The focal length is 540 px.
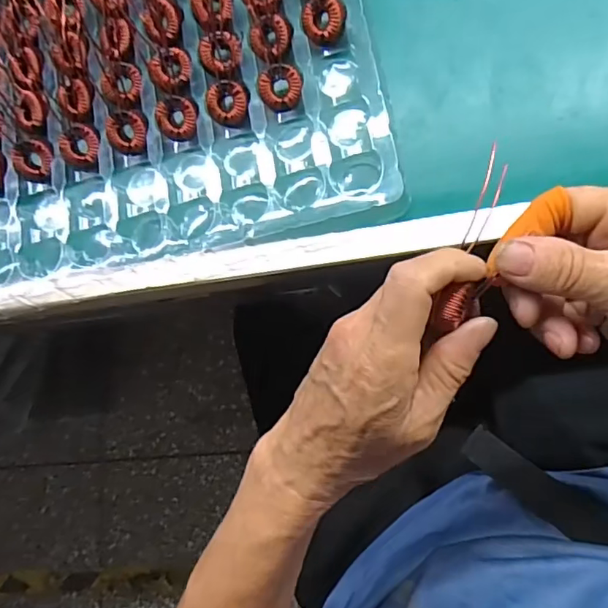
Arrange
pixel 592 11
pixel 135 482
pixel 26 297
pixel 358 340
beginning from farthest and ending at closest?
1. pixel 135 482
2. pixel 26 297
3. pixel 592 11
4. pixel 358 340

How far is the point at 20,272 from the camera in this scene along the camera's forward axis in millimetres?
353

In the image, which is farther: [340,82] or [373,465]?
[340,82]

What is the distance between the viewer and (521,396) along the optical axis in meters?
0.386

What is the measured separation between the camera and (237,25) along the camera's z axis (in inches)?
13.46

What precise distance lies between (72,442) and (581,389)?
105.3cm

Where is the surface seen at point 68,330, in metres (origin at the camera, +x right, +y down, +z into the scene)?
(-0.428, 0.049, 1.026)

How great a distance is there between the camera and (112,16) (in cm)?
36.5

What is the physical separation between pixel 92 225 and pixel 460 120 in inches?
9.22

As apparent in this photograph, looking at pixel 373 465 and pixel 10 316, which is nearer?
pixel 373 465

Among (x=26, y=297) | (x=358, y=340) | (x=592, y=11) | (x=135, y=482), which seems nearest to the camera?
(x=358, y=340)

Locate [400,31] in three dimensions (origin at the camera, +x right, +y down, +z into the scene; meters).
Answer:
(0.060, -0.167, 0.326)

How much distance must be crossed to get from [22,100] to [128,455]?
888 millimetres

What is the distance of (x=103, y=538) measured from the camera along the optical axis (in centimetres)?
110.4

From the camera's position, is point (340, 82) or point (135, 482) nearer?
point (340, 82)

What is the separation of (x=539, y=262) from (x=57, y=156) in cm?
30.2

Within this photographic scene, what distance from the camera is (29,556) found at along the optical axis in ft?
3.715

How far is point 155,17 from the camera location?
1.165 ft

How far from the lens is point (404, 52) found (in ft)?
1.061

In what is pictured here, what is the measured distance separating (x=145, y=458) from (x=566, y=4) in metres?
1.064

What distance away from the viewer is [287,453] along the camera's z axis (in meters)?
0.265

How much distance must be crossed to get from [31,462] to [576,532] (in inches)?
43.36

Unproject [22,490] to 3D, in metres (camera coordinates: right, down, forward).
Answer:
(-0.567, 0.381, 1.142)
